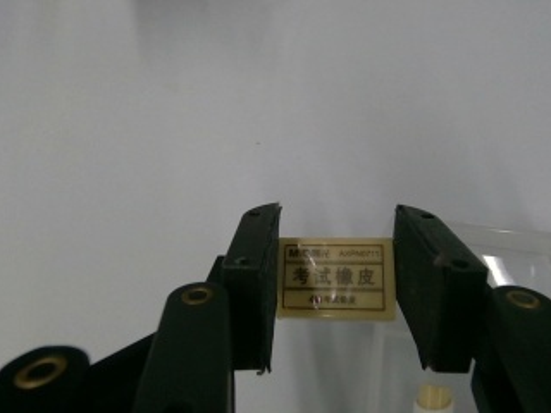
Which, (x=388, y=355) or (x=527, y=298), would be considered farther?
(x=388, y=355)

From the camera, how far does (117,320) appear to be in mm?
154

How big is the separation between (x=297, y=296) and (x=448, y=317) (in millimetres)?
32

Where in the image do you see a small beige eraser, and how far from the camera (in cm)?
(334,277), 8.3 cm

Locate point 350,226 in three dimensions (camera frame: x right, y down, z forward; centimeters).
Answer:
(3.2, 0.8, 15.7)

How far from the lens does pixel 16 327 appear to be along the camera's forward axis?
0.158 meters

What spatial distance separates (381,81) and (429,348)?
0.469 feet

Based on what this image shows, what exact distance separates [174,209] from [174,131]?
39 mm

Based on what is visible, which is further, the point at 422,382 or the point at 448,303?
the point at 422,382

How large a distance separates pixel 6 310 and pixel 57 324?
0.024 m

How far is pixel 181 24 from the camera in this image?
0.204 metres

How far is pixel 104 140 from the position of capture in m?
0.184

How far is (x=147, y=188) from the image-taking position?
173 millimetres

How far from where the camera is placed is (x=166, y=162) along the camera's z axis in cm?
17.6

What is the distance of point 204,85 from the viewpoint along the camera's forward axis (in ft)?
0.620

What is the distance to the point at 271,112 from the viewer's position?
0.180 meters

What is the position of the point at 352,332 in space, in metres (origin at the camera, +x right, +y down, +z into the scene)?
(0.030, 0.049, 0.143)

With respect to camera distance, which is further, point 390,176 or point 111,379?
point 390,176
